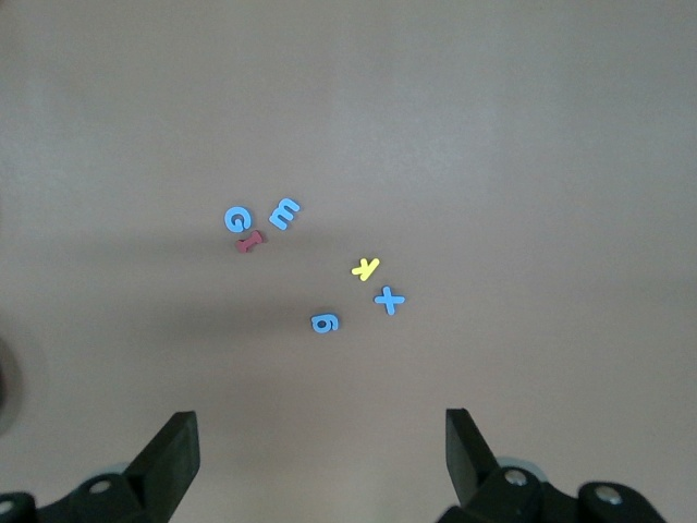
depth from camera for the blue letters located at (323, 323)
~546 millimetres.
the depth at pixel (12, 252)?
~525 millimetres.
How much is the distance from pixel (12, 252) to the blue letters located at (323, 323)?
~402 millimetres.
Is it more than 400 millimetres from the camera to pixel (234, 412)? (Y/N)
Y.
Which has the larger depth value, pixel (439, 505) or pixel (579, 17)?
Pixel (439, 505).
